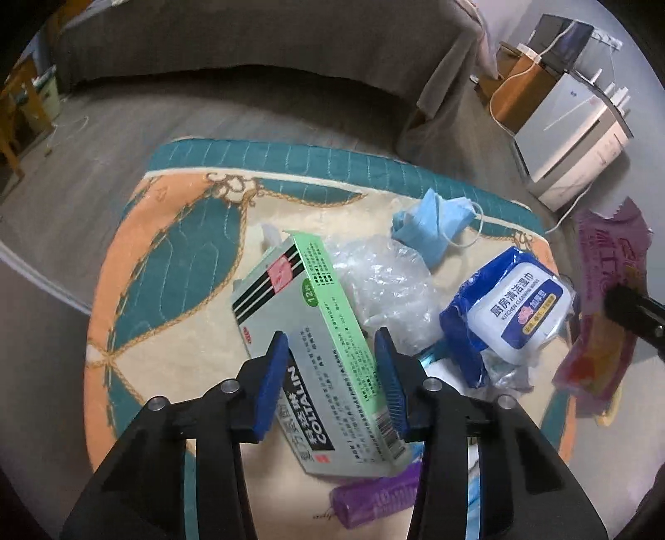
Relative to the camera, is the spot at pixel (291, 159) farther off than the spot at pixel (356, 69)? No
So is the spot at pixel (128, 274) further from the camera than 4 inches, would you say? Yes
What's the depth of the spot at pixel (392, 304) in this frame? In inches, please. 6.0 inches
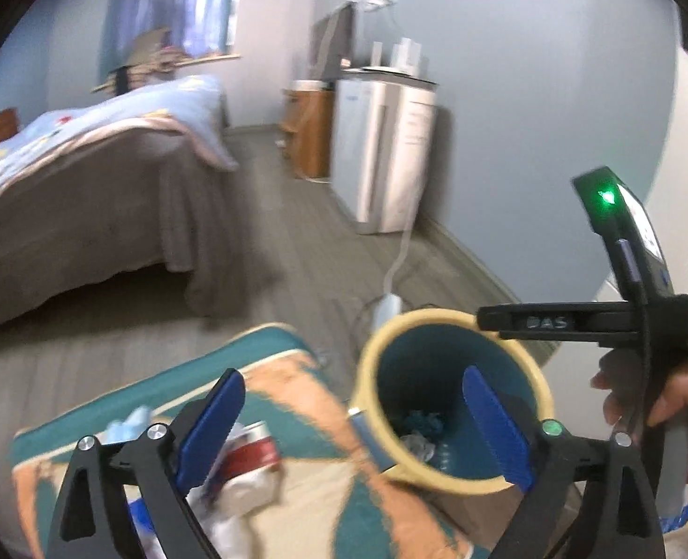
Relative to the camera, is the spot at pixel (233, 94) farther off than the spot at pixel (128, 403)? Yes
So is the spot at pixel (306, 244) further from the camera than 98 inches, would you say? No
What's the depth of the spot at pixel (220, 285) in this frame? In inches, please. 30.9 inches
